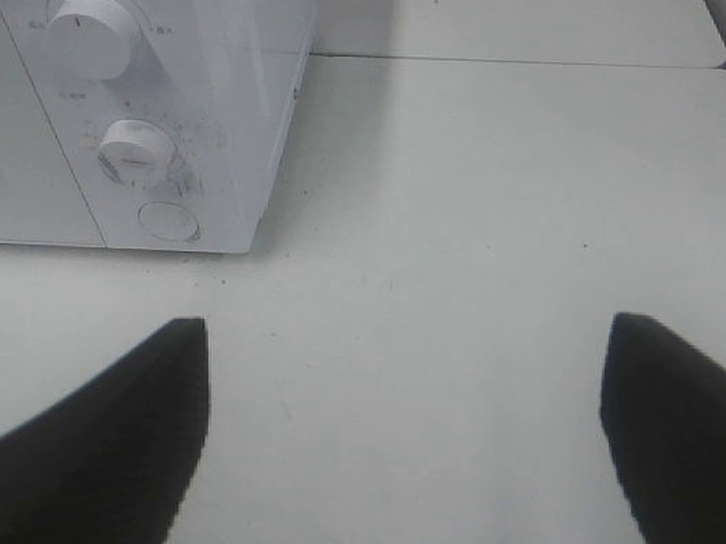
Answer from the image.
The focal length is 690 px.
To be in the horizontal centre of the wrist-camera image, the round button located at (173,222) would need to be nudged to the right.
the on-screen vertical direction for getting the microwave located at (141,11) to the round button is down
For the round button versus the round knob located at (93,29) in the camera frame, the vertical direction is down.
